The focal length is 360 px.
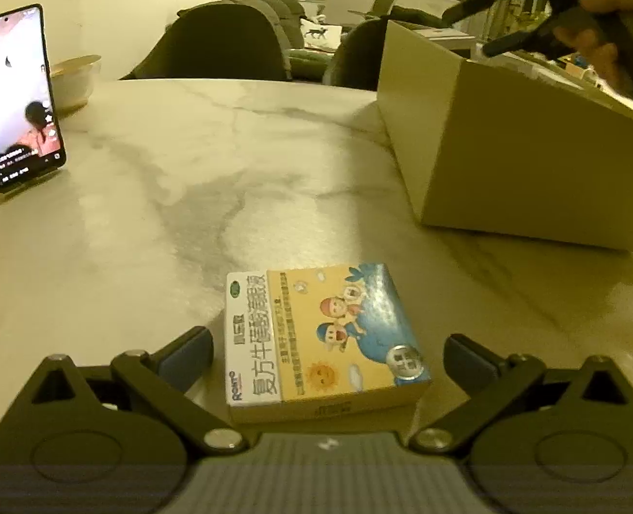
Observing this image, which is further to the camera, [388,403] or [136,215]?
[136,215]

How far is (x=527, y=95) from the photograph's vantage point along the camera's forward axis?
0.518ft

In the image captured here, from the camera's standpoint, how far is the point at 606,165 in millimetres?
178

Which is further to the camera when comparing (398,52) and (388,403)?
(398,52)

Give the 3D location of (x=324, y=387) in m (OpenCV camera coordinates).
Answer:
(0.003, 0.045, 0.118)

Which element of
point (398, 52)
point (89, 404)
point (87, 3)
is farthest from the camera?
point (87, 3)

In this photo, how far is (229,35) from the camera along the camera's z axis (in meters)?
0.91

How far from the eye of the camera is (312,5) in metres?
3.17

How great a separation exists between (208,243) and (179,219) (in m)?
0.03

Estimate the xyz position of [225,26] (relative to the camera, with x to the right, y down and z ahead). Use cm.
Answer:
(-27.6, -68.1, 89.3)

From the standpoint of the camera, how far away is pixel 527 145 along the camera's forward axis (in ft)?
0.58

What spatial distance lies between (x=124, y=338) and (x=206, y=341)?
0.05m

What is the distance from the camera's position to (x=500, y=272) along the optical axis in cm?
20.3

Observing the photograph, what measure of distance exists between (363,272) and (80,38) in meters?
0.94

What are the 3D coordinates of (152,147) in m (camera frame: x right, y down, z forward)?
(-0.145, -0.095, 0.286)

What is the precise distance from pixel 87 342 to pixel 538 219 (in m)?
0.28

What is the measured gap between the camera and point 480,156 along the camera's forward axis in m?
0.19

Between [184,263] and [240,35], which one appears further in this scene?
[240,35]

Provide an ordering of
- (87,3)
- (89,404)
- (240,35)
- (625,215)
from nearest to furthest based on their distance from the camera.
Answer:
(89,404) < (625,215) < (87,3) < (240,35)

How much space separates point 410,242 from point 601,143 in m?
0.15

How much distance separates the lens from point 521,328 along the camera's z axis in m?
0.17

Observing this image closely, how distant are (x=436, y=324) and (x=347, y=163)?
6.45 inches

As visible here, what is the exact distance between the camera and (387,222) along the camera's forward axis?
230 millimetres
